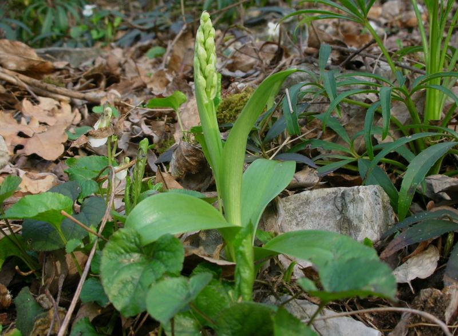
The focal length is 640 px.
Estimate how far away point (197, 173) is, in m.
0.595
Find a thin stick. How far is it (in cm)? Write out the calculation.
Pixel: (82, 225)
Opposite edges: (60, 211), (107, 241)
Span in the image = √((107 - 60)² + (241 - 211)²) = 56 px
True span ≈ 3.6 cm
Distance from the camera = focal length × true span / span in the image = 640 × 3.6 / 56 = 41.1 cm
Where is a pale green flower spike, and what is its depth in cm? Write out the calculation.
Pixel: (205, 58)
Opposite edges: (204, 11), (206, 102)
Span in the image = √((206 - 204)² + (102 - 11)²) = 91 px
True span ≈ 6.1 cm
Distance from the camera = focal length × true span / span in the image = 640 × 6.1 / 91 = 42.9 cm
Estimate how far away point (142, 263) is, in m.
0.399
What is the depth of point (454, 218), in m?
0.472
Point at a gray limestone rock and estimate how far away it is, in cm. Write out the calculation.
Pixel: (334, 212)
Opposite edges: (264, 214), (391, 210)
Span in the image = √((391 - 264)² + (214 - 210)²) = 127 px
True span ≈ 10.1 cm
Distance from the camera = focal length × true span / span in the image = 640 × 10.1 / 127 = 50.9 cm
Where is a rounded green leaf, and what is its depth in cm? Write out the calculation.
Pixel: (338, 262)
Opposite edges: (277, 236), (395, 288)
Span in the image = √((395 - 277)² + (288 - 236)²) = 129 px
True span ≈ 7.1 cm
Distance from the camera = focal length × true span / span in the image = 640 × 7.1 / 129 = 35.2 cm
